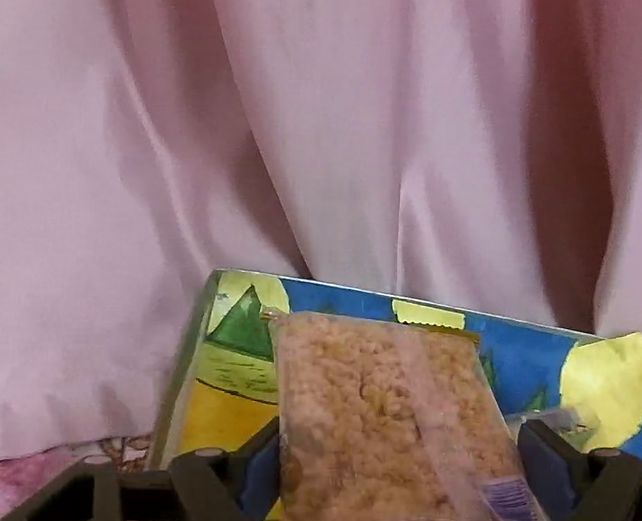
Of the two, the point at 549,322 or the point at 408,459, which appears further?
the point at 549,322

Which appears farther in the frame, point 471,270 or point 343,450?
point 471,270

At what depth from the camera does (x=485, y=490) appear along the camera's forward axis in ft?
0.382

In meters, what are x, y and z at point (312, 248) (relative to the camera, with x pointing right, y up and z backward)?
(-0.006, 0.008, -0.342)

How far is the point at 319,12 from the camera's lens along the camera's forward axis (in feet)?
0.817

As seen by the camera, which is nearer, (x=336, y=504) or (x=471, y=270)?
(x=336, y=504)

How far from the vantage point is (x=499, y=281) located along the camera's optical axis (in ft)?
1.252

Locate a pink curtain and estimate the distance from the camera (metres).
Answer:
(370, 67), 0.277 metres

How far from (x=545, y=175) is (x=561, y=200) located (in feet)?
0.080

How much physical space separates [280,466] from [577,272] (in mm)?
337

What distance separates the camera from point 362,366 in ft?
0.504

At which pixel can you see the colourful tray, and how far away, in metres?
[516, 351], 0.348 metres

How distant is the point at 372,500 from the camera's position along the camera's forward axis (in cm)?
11.5

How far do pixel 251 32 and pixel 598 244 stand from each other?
0.975 ft

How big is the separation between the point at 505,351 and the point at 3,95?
1.281 feet

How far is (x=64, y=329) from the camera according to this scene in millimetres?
267

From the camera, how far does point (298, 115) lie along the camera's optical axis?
28.4 centimetres

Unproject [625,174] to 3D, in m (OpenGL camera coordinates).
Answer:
(0.202, 0.063, -0.300)

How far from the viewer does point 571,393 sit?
330 mm
